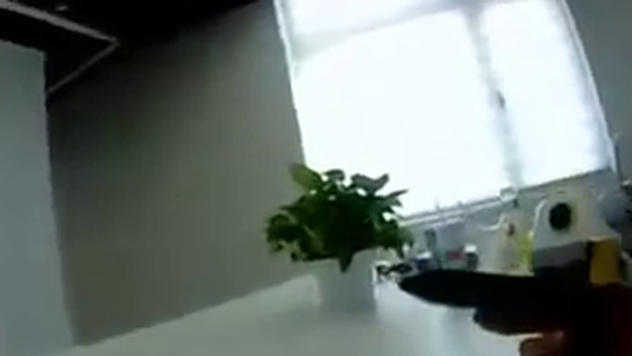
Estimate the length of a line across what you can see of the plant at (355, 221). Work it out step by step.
Real span: about 31.8 cm
Edges: (277, 210), (403, 229)
Span in the image = sqrt((403 - 277)^2 + (229 - 210)^2) = 127 px
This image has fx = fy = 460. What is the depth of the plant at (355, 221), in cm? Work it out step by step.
Distance from the camera = focal length * real span / span in the image = 460 * 31.8 / 127 = 115.2 cm
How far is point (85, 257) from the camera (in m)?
3.369
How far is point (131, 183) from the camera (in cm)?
321.0
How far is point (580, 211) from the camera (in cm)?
28.6
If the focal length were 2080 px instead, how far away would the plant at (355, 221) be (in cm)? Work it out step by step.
Distance from the camera = focal length * real span / span in the image = 2080 * 31.8 / 127 = 520.8 cm
